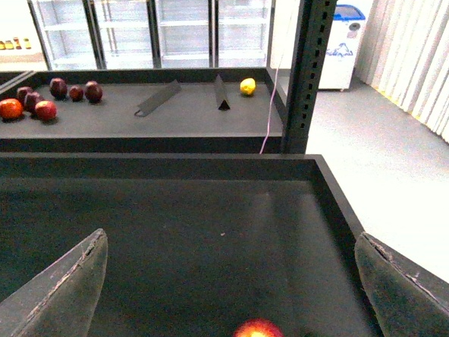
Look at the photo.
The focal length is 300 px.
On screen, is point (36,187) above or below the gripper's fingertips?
above
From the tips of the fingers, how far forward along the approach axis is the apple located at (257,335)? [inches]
6.6
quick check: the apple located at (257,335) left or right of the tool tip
right
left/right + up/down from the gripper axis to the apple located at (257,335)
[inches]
2.4 to the right, then 12.7 down
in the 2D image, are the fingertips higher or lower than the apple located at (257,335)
higher
